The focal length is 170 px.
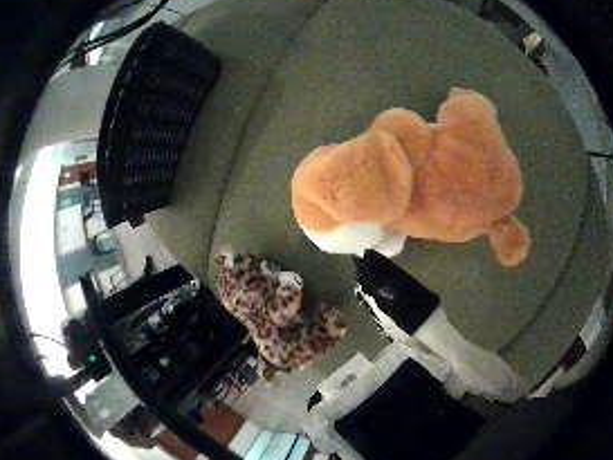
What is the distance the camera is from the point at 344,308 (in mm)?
207

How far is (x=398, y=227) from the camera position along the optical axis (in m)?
0.100

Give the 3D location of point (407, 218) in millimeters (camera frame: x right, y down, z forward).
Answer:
(58, -7, 88)

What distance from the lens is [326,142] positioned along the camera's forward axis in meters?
0.172

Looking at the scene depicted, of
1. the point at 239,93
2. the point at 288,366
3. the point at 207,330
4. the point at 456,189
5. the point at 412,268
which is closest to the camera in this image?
the point at 456,189

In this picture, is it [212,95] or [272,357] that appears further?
[212,95]

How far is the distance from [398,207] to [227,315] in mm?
628

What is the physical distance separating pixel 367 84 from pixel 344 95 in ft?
0.094

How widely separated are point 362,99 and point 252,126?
0.467 ft

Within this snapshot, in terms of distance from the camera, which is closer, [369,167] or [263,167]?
[369,167]

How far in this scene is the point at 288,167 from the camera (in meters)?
0.194

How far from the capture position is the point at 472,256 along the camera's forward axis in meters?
0.135

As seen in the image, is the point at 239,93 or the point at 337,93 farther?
the point at 239,93

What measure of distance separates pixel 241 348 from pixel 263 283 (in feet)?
1.846

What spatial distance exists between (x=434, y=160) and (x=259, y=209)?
0.201 m

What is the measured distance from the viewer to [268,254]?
234 mm

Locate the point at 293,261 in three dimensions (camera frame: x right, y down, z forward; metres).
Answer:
(-0.018, 0.041, 0.220)

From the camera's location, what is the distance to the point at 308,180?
90 millimetres

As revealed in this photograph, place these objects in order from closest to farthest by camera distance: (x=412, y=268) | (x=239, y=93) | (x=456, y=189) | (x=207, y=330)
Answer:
(x=456, y=189), (x=412, y=268), (x=239, y=93), (x=207, y=330)

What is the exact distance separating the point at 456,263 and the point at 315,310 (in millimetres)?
170

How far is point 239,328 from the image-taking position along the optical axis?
1.258 ft

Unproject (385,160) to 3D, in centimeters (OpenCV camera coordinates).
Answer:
(3.7, -3.3, 7.1)

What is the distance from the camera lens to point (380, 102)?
5.54 inches
